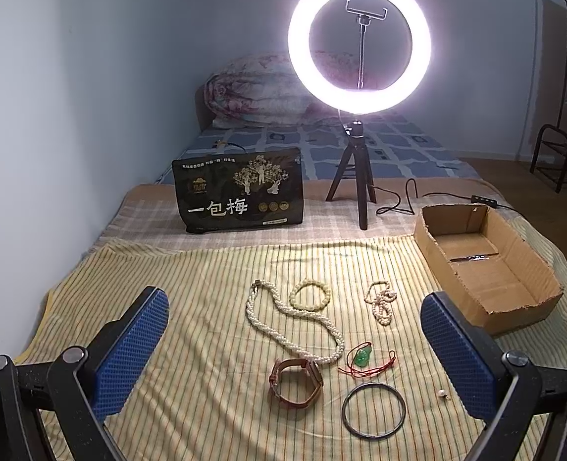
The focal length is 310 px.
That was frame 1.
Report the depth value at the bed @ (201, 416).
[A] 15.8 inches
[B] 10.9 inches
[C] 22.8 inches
B
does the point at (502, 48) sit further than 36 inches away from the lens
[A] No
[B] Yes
B
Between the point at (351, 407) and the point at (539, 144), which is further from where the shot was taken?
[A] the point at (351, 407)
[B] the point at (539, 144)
B
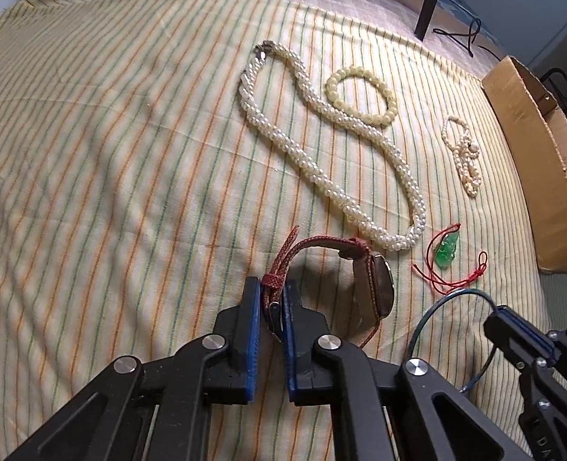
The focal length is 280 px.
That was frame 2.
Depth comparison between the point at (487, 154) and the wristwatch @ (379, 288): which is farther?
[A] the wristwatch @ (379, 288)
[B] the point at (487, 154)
B
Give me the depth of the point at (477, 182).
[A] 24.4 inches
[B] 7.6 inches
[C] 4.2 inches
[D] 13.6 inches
B
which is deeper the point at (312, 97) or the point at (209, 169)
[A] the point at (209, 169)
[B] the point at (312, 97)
B
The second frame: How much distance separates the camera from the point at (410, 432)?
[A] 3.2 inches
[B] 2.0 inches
B
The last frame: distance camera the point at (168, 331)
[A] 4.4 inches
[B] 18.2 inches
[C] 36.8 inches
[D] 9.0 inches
A
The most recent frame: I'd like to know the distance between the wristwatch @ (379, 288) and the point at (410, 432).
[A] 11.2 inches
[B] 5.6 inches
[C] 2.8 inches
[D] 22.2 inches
C
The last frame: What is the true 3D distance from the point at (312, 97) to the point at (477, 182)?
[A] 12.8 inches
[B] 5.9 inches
B
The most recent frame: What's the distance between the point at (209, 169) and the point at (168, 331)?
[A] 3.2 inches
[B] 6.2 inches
A
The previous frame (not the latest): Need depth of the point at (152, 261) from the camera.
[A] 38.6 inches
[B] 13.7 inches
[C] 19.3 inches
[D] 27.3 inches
C
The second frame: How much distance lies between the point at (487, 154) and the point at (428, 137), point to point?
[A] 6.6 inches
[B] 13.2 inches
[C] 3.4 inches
C
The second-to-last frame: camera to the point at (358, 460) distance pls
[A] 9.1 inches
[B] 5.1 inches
A
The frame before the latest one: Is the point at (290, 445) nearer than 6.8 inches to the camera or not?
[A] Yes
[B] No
B
